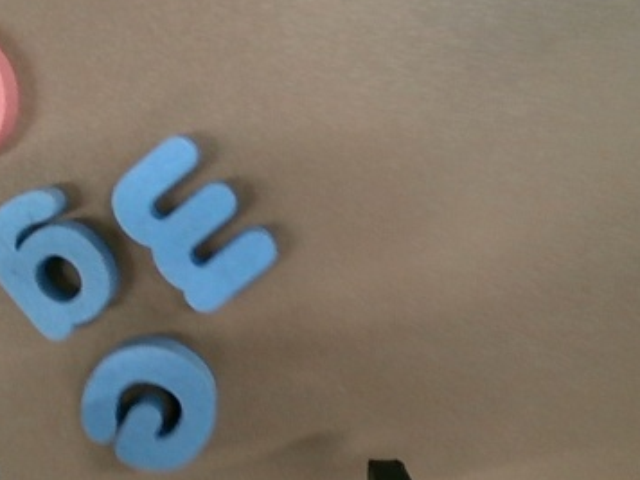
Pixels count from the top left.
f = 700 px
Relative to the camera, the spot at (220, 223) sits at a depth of 153 mm.
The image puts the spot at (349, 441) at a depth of 174 mm.
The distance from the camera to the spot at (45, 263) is 157 mm.
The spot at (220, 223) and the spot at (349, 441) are 64 mm apart.
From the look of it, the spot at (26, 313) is 162 mm from the camera.
